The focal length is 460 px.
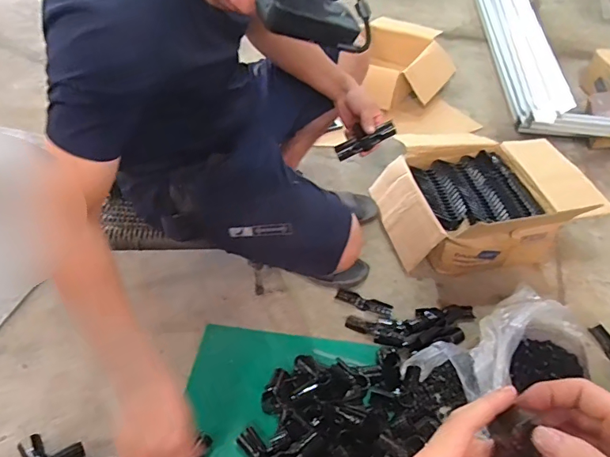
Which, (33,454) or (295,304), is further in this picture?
(295,304)

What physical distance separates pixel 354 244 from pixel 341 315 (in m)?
0.352

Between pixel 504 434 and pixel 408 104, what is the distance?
53.39 inches

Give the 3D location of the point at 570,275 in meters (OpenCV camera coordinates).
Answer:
(0.617, 0.110, 1.078)

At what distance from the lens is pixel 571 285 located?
3.513 feet

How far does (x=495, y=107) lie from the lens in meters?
1.584

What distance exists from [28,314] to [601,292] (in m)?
1.276

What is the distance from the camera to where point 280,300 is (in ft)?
3.364

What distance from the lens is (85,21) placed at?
20.61 inches

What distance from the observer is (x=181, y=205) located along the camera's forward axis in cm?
80.0

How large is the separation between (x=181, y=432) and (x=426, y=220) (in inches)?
27.23

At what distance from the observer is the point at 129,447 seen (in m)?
0.569

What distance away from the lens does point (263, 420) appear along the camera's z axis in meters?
0.849

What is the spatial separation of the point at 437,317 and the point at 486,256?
0.194 meters

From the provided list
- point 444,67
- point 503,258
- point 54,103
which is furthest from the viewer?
point 444,67

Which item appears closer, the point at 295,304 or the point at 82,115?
the point at 82,115

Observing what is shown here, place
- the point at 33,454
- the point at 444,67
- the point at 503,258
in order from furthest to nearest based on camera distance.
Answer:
the point at 444,67, the point at 503,258, the point at 33,454

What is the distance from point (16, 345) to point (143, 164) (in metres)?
0.495

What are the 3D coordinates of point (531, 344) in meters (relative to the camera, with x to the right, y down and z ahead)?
(0.438, 0.224, 0.896)

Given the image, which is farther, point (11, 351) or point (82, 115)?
point (11, 351)

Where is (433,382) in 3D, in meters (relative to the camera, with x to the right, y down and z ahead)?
(0.248, 0.296, 0.889)

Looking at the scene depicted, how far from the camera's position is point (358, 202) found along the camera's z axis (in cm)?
119.8

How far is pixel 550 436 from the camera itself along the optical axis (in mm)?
301
